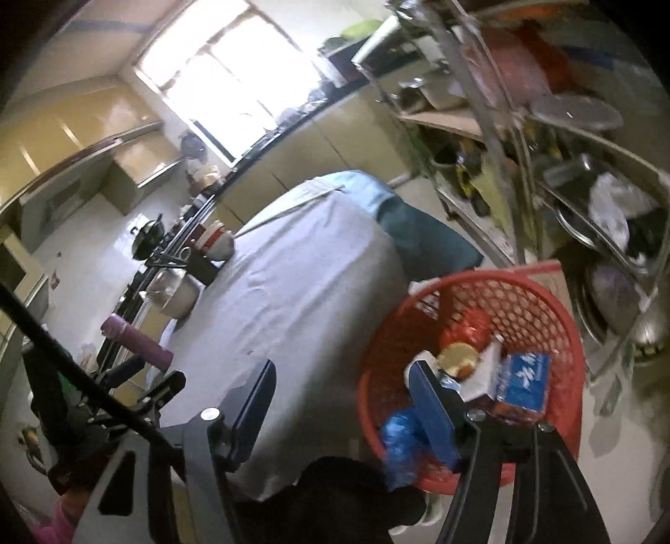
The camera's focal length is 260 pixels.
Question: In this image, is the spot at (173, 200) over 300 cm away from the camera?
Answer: No.

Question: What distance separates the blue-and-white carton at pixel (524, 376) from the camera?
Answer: 0.205 m.

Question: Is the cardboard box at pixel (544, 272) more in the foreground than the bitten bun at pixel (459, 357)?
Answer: No.

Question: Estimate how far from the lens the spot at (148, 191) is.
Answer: 1.515 m.

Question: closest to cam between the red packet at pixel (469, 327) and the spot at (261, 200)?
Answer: The red packet at pixel (469, 327).

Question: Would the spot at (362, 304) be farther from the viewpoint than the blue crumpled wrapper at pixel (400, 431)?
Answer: Yes.

